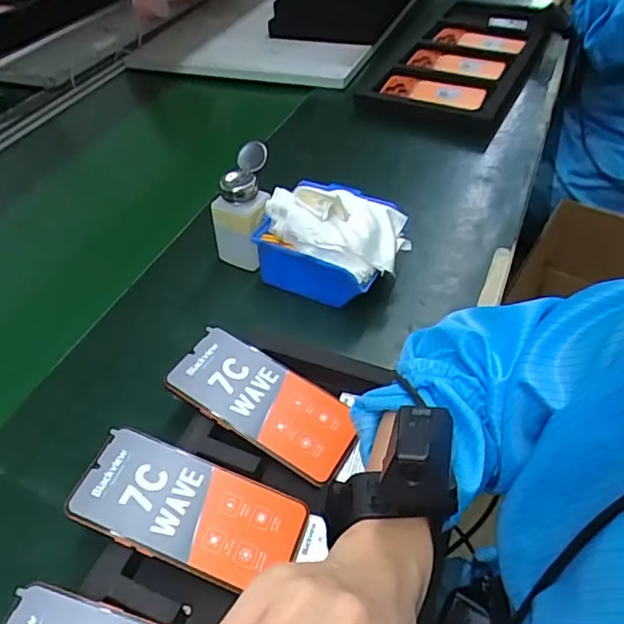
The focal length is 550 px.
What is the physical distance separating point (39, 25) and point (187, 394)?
3.270 feet

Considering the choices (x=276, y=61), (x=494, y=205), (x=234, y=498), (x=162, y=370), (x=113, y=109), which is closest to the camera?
(x=234, y=498)

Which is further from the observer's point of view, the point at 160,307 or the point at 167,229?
the point at 167,229

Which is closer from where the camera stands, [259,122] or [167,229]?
[167,229]

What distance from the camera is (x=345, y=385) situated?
49.5 cm

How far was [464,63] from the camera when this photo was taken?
85.1cm

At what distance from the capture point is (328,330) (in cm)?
57.7

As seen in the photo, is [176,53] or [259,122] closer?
[176,53]

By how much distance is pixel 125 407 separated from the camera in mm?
505

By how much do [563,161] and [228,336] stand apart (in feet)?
2.48

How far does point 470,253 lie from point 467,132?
245mm

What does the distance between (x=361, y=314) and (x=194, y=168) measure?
95.5 centimetres

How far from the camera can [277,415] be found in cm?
45.9

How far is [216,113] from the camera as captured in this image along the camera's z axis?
1.11 m

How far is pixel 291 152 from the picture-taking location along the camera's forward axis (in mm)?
834

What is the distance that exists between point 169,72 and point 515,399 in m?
0.91

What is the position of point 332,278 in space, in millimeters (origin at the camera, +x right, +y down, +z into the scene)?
(21, -33, 555)

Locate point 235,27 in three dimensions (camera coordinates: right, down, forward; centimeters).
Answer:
(-13.2, -48.9, 95.3)

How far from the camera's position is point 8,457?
469 millimetres

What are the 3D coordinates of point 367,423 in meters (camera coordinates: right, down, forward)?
(0.039, 0.078, 0.387)

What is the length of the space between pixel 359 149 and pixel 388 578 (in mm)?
667

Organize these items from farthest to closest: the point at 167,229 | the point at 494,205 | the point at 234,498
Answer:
the point at 167,229, the point at 494,205, the point at 234,498

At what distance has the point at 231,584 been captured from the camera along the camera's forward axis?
376 mm
